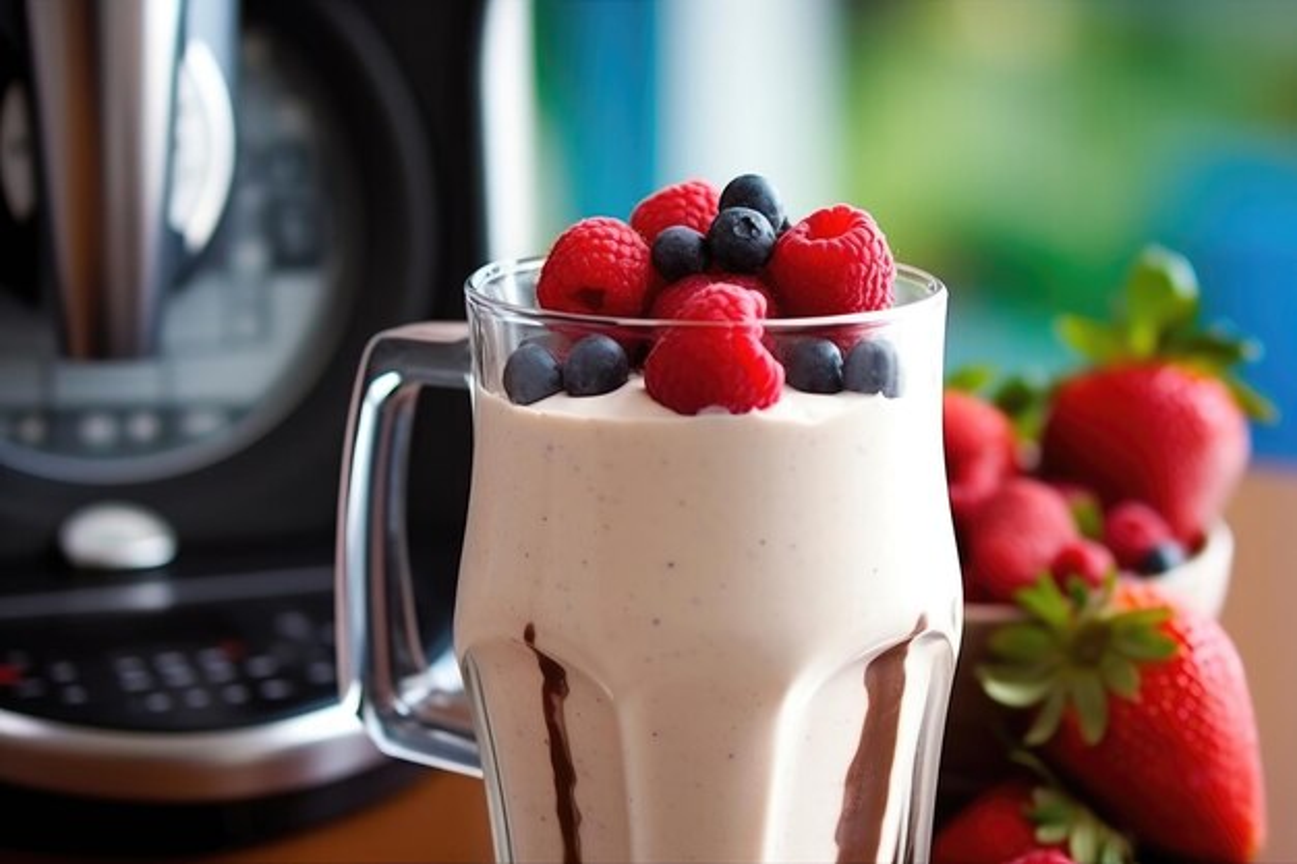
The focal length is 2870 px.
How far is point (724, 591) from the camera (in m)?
0.440
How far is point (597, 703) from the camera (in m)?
0.453
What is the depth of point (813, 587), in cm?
44.3
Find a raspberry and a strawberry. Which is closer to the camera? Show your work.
Raspberry: pixel (715, 357), depth ≈ 43.0 cm
Strawberry: pixel (1155, 402), depth ≈ 60.2 cm
Compare the depths: 43.0 < 60.2
Closer to the camera: raspberry
